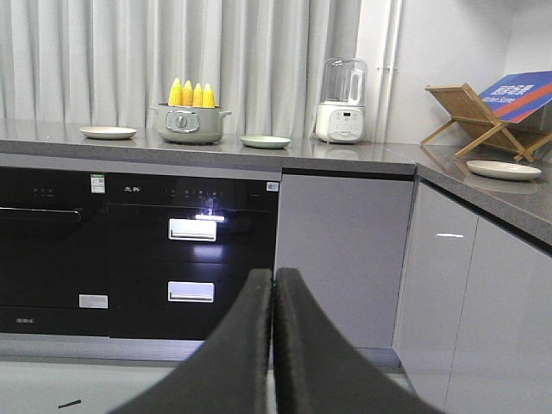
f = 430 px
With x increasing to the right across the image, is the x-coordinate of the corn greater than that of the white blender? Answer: no
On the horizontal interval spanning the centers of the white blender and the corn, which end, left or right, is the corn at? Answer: left
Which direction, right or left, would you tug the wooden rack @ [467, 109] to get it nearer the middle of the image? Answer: left
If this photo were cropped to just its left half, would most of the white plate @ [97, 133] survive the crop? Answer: yes
